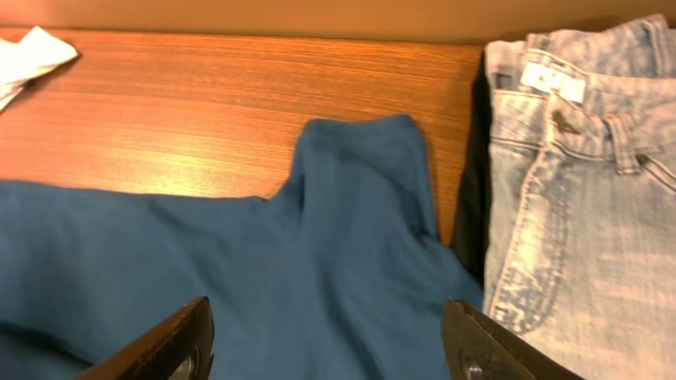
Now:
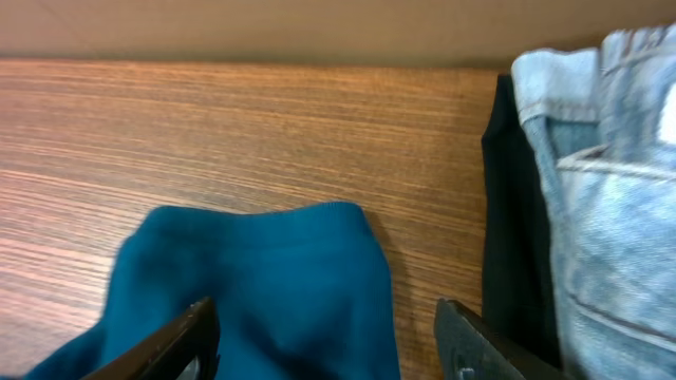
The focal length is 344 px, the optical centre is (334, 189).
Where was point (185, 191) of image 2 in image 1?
[316, 112]
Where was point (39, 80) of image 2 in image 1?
[209, 49]
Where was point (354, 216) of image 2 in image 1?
[408, 122]
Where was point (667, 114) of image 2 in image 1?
[526, 74]
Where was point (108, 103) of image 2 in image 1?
[258, 63]
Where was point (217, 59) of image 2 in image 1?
[322, 37]
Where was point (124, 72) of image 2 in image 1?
[263, 44]
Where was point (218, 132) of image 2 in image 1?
[329, 80]
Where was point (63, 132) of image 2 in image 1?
[235, 81]
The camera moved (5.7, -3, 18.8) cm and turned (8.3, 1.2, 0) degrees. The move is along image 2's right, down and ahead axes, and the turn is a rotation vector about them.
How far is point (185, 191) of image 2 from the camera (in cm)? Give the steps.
In image 1: (316, 112)
Lens distortion: small
With the camera's turn undone = (316, 112) rotated by (-8.3, -1.2, 0) degrees = (309, 163)
Shift in x = 309 − 185 = 124 px
Pixels from centre = 309 − 334 = -25 px
Depth = (focal length × move right − pixels from centre × move ahead) ÷ shift = (344 × 5.7 − (-25) × 18.8) ÷ 124 = (1960.8 − (-470)) ÷ 124 = 2430.8 ÷ 124 = 19.6 cm
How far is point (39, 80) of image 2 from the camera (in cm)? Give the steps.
In image 1: (209, 49)
Lens distortion: small
With the camera's turn undone = (209, 49) rotated by (-8.3, -1.2, 0) degrees = (207, 103)
Shift in x = 207 − 39 = 168 px
Pixels from centre = 207 − 334 = -127 px
Depth = (focal length × move right − pixels from centre × move ahead) ÷ shift = (344 × 5.7 − (-127) × 18.8) ÷ 168 = (1960.8 − (-2387.6)) ÷ 168 = 4348.4 ÷ 168 = 25.9 cm
